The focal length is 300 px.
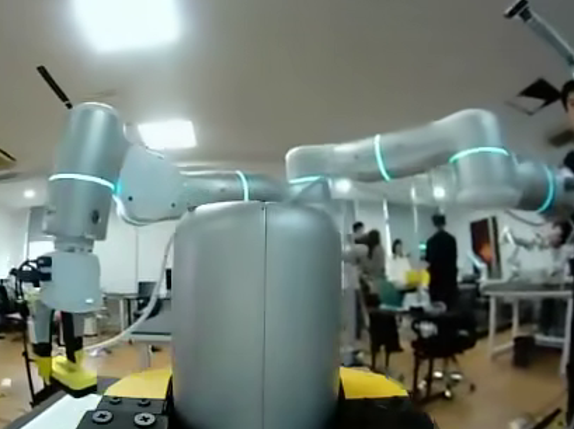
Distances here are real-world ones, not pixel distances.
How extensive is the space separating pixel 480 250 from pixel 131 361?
570.3 cm

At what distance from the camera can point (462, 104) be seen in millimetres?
2643

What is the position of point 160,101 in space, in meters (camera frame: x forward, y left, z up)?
(2.472, 1.153, 1.090)

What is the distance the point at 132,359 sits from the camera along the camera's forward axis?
117.79 inches

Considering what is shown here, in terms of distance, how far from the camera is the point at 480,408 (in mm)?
1425

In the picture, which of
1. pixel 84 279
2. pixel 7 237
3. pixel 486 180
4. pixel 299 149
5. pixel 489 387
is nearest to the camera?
pixel 84 279

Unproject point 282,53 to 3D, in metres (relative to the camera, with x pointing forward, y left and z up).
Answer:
(2.067, 0.009, 1.250)

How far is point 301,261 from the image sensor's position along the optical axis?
0.248 ft

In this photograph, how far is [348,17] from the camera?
1692 mm

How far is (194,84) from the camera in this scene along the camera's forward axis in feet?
7.622

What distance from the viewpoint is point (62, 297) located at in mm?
278

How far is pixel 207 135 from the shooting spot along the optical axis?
10.666 ft

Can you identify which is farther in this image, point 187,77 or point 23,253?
point 23,253

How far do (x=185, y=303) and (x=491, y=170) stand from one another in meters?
0.546

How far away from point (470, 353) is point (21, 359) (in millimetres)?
5218

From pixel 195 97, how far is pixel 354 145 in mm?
2328

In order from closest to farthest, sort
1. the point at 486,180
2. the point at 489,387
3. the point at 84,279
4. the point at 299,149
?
1. the point at 84,279
2. the point at 486,180
3. the point at 299,149
4. the point at 489,387

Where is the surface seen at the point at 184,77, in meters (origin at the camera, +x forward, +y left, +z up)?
(2.204, 0.826, 1.170)

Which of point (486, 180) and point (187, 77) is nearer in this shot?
point (486, 180)

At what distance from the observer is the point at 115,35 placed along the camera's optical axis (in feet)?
4.776

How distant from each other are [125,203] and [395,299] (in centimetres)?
229.1

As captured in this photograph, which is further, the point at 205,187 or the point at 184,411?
the point at 205,187

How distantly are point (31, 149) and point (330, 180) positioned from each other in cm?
380.8
